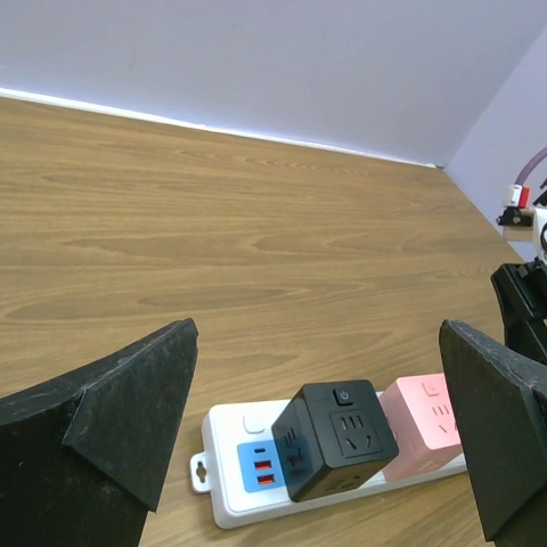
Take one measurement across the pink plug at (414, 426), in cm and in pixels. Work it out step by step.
Real size ≈ 7.9 cm
Edge pixels: (402, 377), (425, 472)
Apparent size = √((425 - 402)² + (472 - 377)²) = 98 px
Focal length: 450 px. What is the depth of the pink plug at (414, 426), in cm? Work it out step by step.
Depth = focal length × real size / apparent size = 450 × 7.9 / 98 = 36.3 cm
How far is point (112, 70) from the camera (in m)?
0.548
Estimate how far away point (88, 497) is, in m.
0.086
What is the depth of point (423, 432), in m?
0.318
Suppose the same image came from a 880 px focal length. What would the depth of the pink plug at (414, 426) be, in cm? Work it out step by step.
Depth = focal length × real size / apparent size = 880 × 7.9 / 98 = 70.9 cm
